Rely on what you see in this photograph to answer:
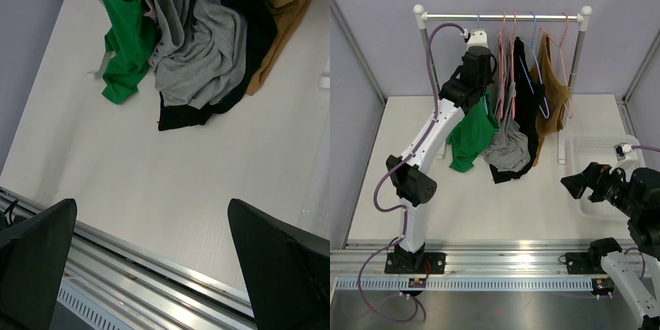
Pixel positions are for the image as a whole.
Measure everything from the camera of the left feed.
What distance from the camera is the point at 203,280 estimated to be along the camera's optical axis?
410mm

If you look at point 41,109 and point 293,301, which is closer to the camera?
point 293,301

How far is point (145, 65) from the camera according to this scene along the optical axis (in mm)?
574

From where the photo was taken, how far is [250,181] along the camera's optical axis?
41.2cm

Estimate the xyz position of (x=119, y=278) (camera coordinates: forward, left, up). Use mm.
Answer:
(485, 84, -207)

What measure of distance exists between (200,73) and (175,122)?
0.095m

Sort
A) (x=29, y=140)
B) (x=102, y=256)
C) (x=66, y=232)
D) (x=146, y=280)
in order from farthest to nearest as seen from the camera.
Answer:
(x=29, y=140) > (x=102, y=256) > (x=146, y=280) > (x=66, y=232)

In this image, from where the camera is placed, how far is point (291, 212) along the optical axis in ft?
1.220

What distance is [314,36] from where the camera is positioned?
16.45 inches

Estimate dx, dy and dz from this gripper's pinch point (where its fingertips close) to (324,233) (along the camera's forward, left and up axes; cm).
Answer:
(13.9, -17.7, -5.2)

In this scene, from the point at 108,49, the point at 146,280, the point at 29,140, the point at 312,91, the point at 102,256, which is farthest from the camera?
the point at 29,140

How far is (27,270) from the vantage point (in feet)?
0.295

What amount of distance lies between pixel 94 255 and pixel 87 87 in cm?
41.1

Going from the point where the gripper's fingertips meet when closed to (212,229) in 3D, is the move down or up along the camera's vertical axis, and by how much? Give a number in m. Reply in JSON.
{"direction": "down", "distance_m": 0.080}

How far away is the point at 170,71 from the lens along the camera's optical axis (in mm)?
482

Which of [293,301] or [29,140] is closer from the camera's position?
[293,301]

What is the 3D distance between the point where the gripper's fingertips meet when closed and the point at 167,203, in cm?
33.0

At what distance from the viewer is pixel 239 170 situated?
424 millimetres

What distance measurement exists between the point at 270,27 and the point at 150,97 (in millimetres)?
248

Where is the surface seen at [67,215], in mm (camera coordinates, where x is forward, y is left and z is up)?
(132, 49, -25)

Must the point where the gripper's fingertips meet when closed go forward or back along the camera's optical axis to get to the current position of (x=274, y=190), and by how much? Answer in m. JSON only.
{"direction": "forward", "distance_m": 0.242}

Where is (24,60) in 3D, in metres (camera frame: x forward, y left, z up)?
(0.836, 0.448, 0.334)

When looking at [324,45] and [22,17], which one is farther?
[22,17]

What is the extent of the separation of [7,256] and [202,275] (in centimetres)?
37.9

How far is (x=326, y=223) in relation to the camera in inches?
11.40

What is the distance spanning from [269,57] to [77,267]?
0.527m

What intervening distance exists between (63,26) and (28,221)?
2.922ft
